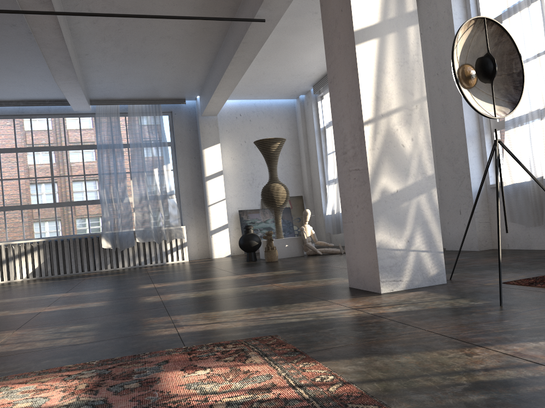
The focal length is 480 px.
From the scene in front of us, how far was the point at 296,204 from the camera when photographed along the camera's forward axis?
12.9 meters

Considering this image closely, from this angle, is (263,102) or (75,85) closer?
(75,85)

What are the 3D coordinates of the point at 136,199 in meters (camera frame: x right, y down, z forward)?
(-3.17, -0.10, 11.42)

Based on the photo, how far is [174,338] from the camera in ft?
9.14

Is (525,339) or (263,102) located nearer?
(525,339)

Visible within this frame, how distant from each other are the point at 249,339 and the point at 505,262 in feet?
11.0

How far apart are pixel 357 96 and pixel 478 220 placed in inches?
139

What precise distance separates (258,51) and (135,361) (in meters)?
6.54

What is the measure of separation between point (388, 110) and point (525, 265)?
204 cm

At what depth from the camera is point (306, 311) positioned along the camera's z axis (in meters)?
3.17

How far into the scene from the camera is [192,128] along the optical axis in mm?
12302

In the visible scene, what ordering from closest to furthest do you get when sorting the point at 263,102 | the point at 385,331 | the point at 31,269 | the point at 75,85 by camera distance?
1. the point at 385,331
2. the point at 75,85
3. the point at 31,269
4. the point at 263,102

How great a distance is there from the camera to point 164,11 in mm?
7358

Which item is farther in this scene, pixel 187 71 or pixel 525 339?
pixel 187 71

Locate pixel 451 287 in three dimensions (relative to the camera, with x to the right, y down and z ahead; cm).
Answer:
(133, 62, 352)

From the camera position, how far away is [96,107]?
453 inches

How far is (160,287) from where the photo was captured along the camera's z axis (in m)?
5.90

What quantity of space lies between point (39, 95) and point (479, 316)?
10.7 m

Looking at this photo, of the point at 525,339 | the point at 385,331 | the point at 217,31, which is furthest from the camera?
the point at 217,31

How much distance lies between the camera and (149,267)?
10.9 meters

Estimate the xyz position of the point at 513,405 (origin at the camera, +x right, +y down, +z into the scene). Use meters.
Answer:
(0.68, 0.57, 1.33)

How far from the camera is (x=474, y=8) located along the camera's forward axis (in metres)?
6.50

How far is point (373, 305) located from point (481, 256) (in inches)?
120
